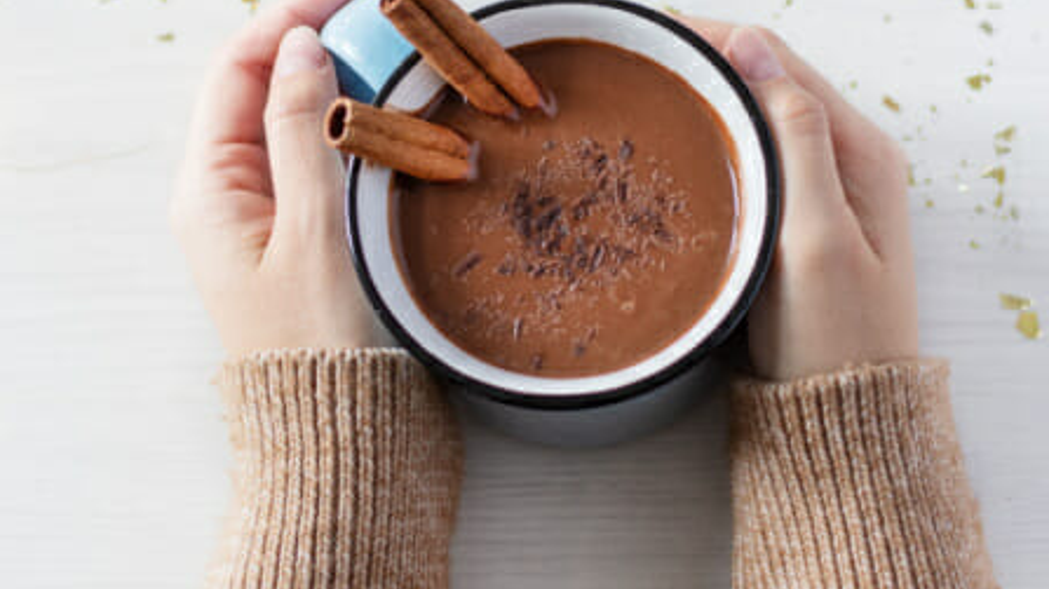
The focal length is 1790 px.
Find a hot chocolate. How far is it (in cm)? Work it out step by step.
Pixel: (576, 217)
Endpoints: (440, 329), (707, 106)
Apparent span = sqrt((707 - 440)^2 + (329 - 106)^2) = 348 px
Real span: about 7.4 cm
Depth = focal length * real span / apparent span = 1790 * 7.4 / 348 = 38.1 cm
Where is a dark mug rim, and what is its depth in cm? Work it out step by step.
Pixel: (679, 362)
Endpoints: (416, 357), (745, 85)
Apparent span = sqrt((745 - 416)^2 + (357 - 85)^2) = 427 px
Real span: about 8.8 cm
Depth = focal length * real span / apparent span = 1790 * 8.8 / 427 = 36.9 cm
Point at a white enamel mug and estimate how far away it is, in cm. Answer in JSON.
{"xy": [538, 393], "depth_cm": 36.8}
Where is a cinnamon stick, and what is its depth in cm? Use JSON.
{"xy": [458, 45], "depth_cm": 36.9}
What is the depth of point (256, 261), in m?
0.43
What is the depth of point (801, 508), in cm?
41.9
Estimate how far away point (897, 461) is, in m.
0.42
